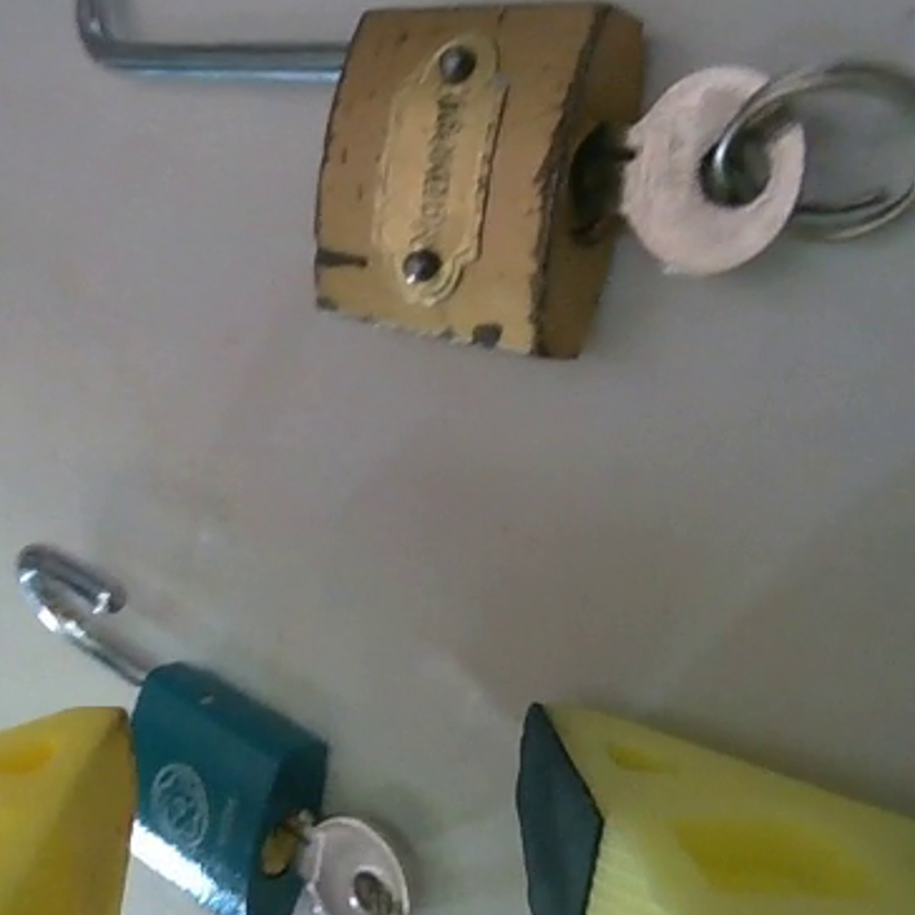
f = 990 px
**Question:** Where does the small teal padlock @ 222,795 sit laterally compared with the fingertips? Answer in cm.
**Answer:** Left 1.2 cm

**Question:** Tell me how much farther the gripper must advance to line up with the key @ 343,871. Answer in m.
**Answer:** 0.009 m

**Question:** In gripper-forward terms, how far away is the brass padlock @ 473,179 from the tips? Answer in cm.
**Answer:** 1.5 cm

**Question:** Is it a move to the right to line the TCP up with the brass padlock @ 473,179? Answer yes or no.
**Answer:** Yes

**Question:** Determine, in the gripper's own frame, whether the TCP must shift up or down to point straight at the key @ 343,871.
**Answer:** Down

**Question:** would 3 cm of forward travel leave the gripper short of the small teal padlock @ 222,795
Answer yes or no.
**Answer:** No

